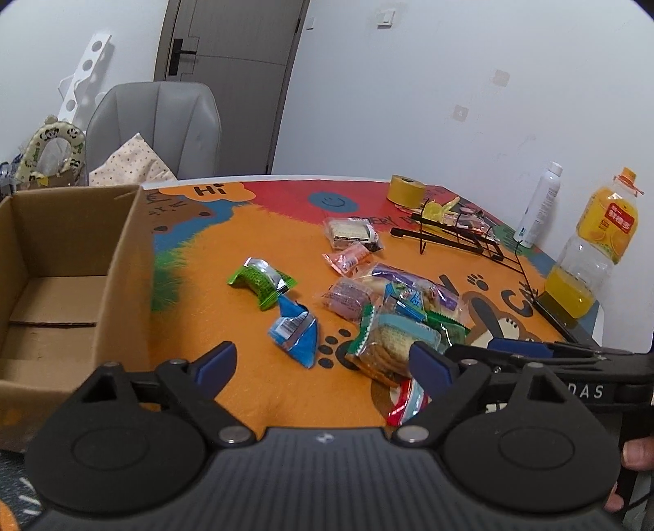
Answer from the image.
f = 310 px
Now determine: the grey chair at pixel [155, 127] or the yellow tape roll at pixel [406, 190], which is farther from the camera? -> The grey chair
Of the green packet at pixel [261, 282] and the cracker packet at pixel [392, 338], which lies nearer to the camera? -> The cracker packet
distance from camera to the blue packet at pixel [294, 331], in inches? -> 9.5in
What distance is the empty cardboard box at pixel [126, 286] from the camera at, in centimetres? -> 15.9cm
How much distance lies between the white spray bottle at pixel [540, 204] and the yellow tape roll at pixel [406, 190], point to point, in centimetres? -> 36.6cm
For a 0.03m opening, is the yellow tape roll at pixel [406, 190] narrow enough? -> No
